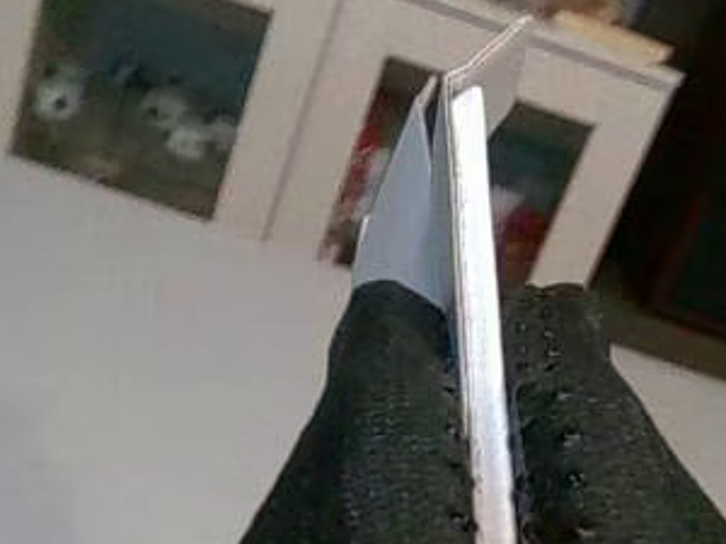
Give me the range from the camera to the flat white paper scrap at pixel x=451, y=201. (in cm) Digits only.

9.6

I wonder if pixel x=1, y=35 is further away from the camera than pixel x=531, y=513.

yep

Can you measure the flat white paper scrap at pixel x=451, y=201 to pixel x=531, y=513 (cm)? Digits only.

3.7

